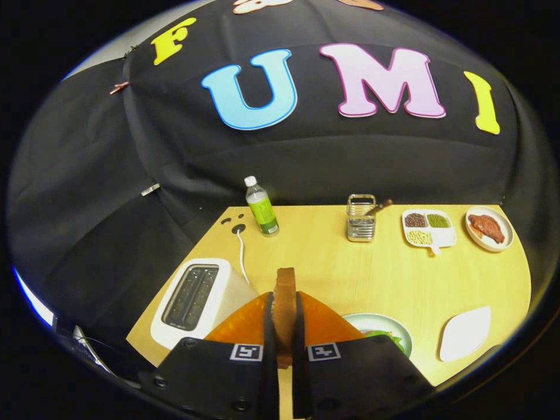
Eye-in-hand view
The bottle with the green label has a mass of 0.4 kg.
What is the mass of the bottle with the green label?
0.4 kg

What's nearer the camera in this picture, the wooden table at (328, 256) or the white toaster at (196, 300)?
Should be the white toaster.

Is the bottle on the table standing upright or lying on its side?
The bottle is standing upright.

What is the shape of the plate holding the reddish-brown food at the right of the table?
Round

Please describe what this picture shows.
A gripper holds a brown item above a light wooden table set with a toaster, a bottle, a metal holder and several dishes, in front of a black cloth backdrop decorated with colourful letters.

